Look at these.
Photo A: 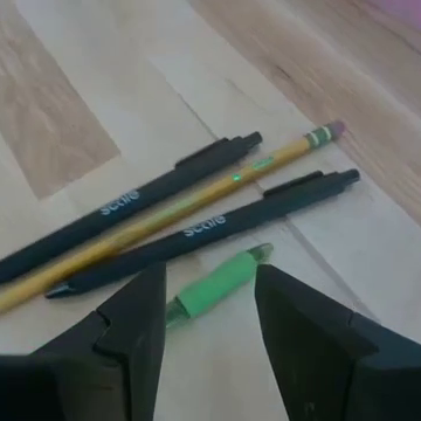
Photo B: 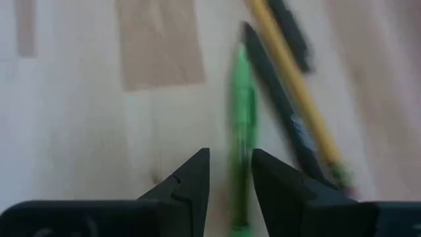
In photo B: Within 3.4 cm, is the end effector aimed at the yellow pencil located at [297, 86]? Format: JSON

{"result": false}

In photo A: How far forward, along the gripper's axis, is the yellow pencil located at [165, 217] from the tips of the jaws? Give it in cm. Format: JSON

{"result_cm": 6.3}

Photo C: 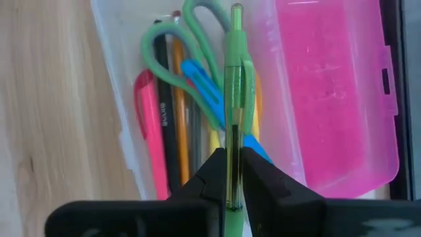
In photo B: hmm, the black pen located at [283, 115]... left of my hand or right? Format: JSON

{"result": "right"}

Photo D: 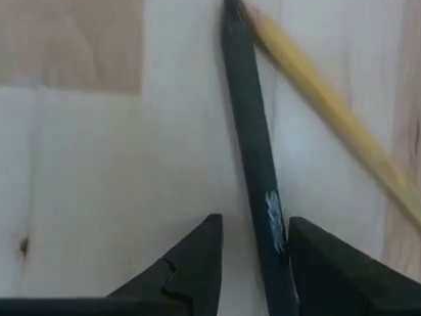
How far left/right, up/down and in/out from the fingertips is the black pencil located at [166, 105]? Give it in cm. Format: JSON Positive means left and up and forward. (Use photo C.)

{"left_cm": 4.4, "up_cm": 1.0, "forward_cm": 5.9}

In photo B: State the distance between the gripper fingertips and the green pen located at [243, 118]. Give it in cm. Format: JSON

{"result_cm": 2.0}

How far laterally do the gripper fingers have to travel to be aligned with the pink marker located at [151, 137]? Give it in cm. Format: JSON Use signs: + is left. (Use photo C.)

{"left_cm": 5.4}

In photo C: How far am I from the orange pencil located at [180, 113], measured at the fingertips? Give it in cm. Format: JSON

{"result_cm": 7.1}

